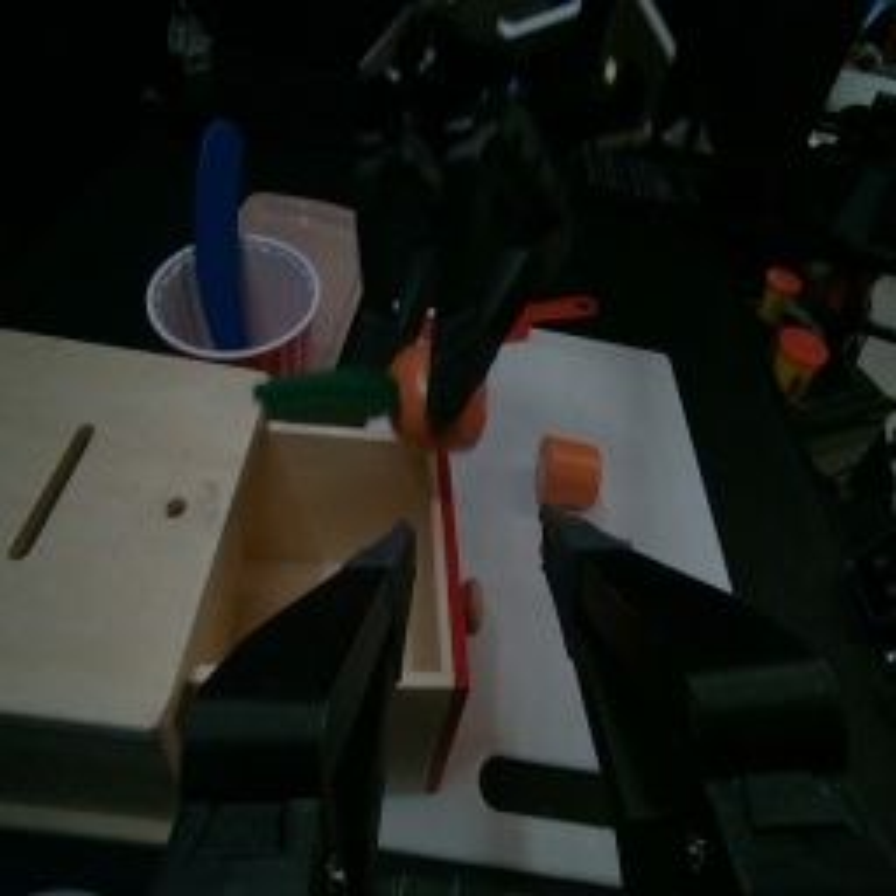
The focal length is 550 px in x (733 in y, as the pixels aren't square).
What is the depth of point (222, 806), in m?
0.070
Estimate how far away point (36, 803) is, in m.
0.220
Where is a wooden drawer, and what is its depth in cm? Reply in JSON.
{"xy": [124, 491], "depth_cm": 21.5}
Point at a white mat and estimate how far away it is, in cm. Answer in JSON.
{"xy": [649, 526], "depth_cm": 35.2}
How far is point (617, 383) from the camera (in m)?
0.426
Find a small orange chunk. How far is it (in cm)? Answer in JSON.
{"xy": [572, 467], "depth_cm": 33.1}
